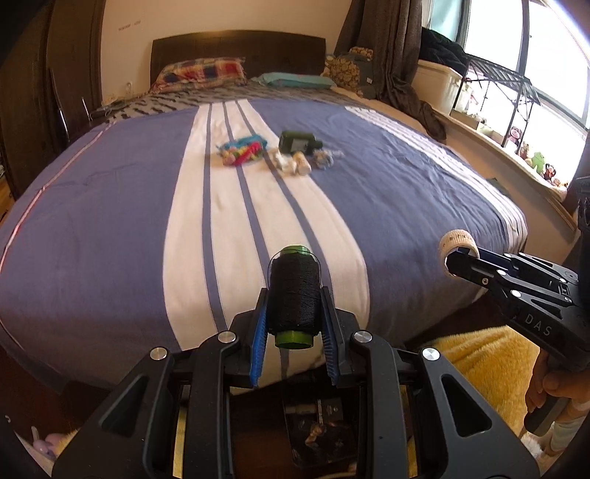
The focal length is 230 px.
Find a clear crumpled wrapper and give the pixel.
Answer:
[325, 157]

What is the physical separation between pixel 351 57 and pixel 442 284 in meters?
1.847

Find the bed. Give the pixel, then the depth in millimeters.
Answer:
(111, 221), 227 millimeters

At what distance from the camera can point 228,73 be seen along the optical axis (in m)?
1.167

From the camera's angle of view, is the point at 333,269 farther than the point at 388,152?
No

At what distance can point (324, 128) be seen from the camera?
0.569 metres

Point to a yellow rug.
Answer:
(479,354)

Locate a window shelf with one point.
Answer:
(501,76)

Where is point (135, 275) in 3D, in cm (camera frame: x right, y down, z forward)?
(-15.8, 3.6, 18.2)

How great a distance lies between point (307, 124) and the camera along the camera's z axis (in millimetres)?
564

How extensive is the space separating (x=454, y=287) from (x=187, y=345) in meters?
0.363

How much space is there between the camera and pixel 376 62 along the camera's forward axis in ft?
3.994

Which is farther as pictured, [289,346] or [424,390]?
[289,346]

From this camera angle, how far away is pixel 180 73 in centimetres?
106.7

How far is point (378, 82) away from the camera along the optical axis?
1.284 meters

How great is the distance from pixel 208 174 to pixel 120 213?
14.8 cm

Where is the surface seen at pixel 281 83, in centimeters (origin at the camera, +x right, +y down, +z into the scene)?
(-9.9, -105.1, 129.0)

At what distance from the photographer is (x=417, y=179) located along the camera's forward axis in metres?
0.389

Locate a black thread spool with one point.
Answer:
[294, 293]

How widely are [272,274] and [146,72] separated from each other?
2.115 meters

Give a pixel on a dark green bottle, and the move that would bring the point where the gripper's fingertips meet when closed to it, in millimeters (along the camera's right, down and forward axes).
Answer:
(297,142), offset (3, -208, 256)

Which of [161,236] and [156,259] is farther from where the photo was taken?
[161,236]

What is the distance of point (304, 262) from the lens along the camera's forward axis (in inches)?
4.57
